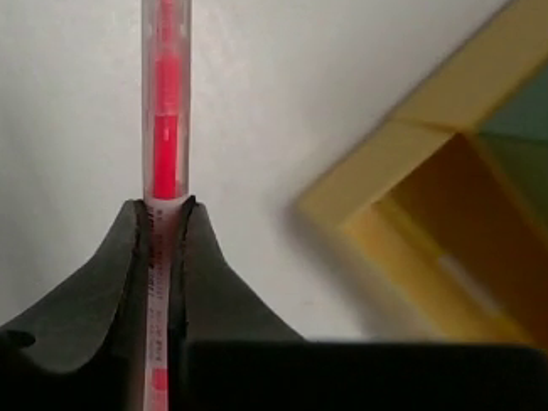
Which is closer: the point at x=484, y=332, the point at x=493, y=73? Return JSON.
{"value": "point at x=493, y=73"}
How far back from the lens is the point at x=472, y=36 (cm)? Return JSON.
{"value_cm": 35.7}
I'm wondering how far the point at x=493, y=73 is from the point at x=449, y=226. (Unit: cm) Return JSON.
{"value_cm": 9.7}
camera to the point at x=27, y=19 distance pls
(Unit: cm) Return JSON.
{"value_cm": 28.6}
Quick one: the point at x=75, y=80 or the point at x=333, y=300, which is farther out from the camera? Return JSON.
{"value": "point at x=333, y=300"}
